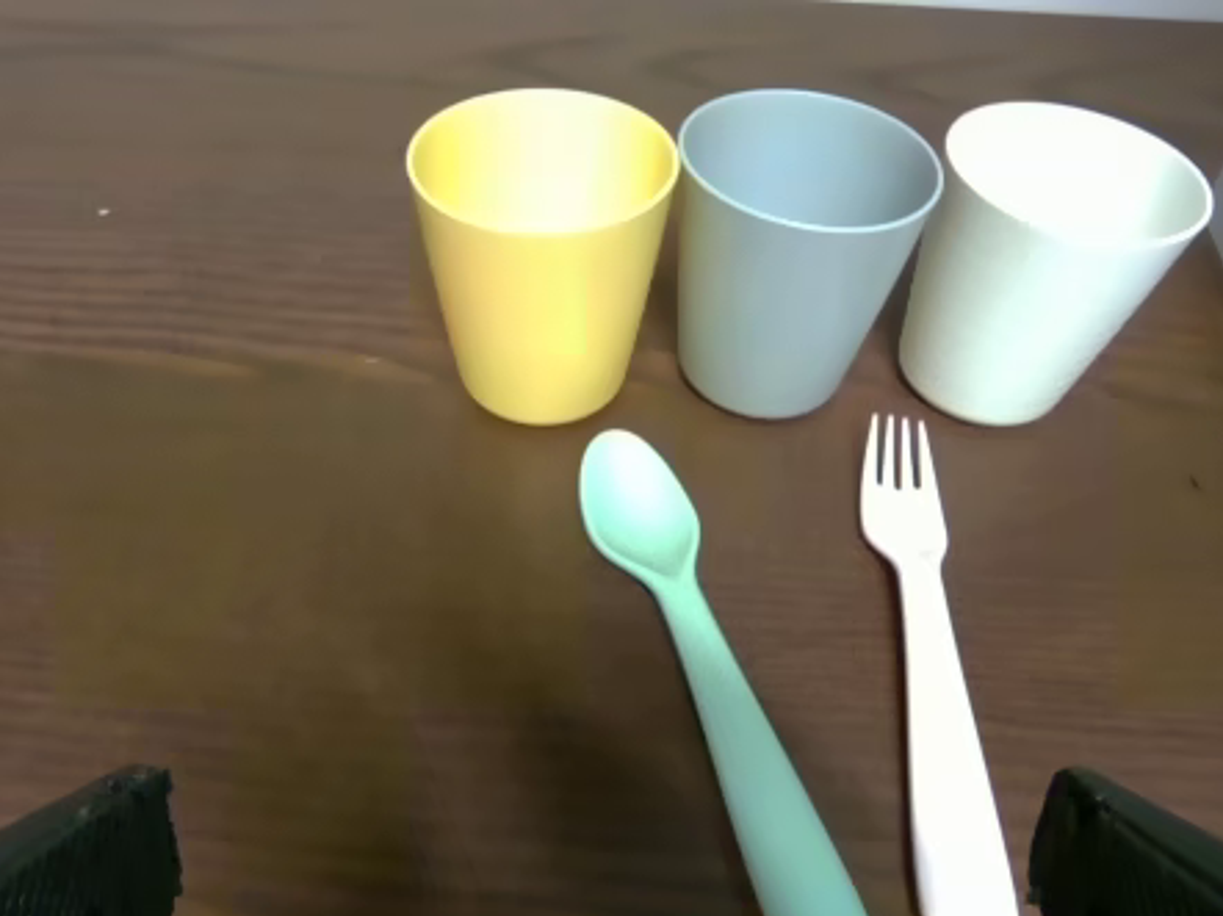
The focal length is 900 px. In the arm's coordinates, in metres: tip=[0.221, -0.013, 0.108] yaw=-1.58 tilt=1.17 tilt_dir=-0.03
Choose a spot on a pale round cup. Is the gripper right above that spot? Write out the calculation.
Pale round cup: at (1099, 195)
Where the gripper would land: below the picture
Offset right in the picture: about 0.167 m
Offset up in the picture: about 0.228 m
Picture right, in the arm's axes = (cos(yaw), sin(yaw)) = (cos(-1.58), sin(-1.58)) = (-0.009, -1.000)
Picture up, in the arm's axes = (-sin(yaw), cos(yaw)) = (1.000, -0.009)
Move = offset right * picture right + offset up * picture up = 0.167 * (-0.009, -1.000) + 0.228 * (1.000, -0.009) = (0.226, -0.169) m
Goal = tip + move = (0.221, -0.013) + (0.226, -0.169) = (0.447, -0.182) m
Length of the move = sqrt(0.226^2 + (-0.169)^2) = 0.282 m
Lined up (within 0.02 m)? 0.282 >= 0.02, so no
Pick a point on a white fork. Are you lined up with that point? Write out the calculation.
White fork: at (964, 886)
Where the gripper would land: below the picture
Offset right in the picture: about 0.092 m
Offset up in the picture: about 0.030 m
Picture right, in the arm's axes = (cos(yaw), sin(yaw)) = (cos(-1.58), sin(-1.58)) = (-0.009, -1.000)
Picture up, in the arm's axes = (-sin(yaw), cos(yaw)) = (1.000, -0.009)
Move = offset right * picture right + offset up * picture up = 0.092 * (-0.009, -1.000) + 0.030 * (1.000, -0.009) = (0.029, -0.092) m
Goal = tip + move = (0.221, -0.013) + (0.029, -0.092) = (0.250, -0.105) m
Length of the move = sqrt(0.029^2 + (-0.092)^2) = 0.096 m
Lined up (within 0.02 m)? 0.096 >= 0.02, so no
